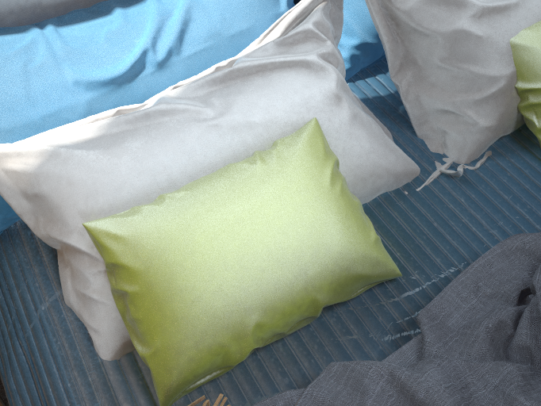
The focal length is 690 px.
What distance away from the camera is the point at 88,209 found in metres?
1.23

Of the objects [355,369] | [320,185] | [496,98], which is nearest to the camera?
[355,369]

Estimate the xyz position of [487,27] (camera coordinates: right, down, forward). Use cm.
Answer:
(45, -36, 142)

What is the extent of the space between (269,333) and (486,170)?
0.60 metres

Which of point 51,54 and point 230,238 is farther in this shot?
point 51,54

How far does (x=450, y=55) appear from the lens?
1.44 metres

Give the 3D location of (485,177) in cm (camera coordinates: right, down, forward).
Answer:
(44, -6, 147)

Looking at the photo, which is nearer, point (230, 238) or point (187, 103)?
point (230, 238)

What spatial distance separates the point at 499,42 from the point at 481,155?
0.24m

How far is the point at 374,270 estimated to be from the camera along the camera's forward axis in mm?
1263

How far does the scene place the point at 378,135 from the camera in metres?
1.41

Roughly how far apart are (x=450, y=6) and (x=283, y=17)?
35cm

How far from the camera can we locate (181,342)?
1.15 m

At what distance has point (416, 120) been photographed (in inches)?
59.8

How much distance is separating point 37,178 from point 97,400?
0.39 meters

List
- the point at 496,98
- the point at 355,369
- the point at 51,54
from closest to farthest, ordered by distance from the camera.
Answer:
1. the point at 355,369
2. the point at 51,54
3. the point at 496,98

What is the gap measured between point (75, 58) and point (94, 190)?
0.98ft

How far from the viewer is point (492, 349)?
3.76 feet

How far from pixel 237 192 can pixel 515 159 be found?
2.10ft

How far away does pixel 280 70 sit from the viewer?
4.39 feet

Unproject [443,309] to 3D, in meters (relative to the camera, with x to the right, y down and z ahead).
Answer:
(0.28, 0.17, 1.22)

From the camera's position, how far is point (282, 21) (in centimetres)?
139

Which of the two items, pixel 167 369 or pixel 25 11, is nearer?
pixel 167 369
